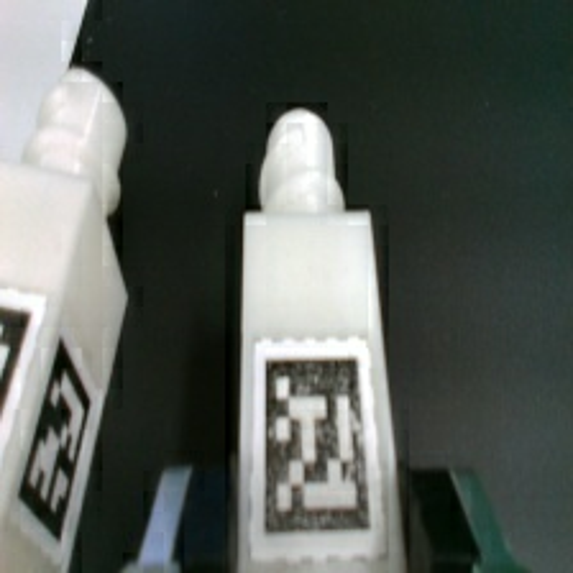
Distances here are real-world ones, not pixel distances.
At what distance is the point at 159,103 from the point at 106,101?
1.29 inches

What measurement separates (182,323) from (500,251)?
0.339 feet

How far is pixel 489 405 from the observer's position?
11.7 centimetres

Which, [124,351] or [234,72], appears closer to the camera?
[124,351]

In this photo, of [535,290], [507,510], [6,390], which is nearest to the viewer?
[6,390]

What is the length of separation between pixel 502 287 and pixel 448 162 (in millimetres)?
32

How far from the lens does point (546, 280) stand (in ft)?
0.43

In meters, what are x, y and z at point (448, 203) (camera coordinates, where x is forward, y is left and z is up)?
(0.140, -0.055, 0.015)

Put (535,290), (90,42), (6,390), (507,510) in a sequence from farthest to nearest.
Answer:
(90,42) → (535,290) → (507,510) → (6,390)

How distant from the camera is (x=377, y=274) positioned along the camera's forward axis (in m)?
0.13

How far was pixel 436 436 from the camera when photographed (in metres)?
0.11

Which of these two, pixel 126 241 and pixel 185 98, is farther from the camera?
pixel 185 98

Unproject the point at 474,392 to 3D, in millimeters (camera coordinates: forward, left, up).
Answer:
(118, -53, -18)

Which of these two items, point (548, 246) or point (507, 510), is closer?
point (507, 510)

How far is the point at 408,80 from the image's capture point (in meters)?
0.16

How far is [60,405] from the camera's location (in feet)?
0.29

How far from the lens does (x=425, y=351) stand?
0.12 meters

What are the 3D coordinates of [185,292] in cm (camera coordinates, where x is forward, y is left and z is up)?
(12.1, 3.2, -0.2)

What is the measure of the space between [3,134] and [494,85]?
0.588ft

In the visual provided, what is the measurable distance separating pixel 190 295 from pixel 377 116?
0.258ft

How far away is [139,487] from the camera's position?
0.10 m

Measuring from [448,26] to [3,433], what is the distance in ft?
0.56

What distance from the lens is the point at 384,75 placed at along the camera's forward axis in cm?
15.9
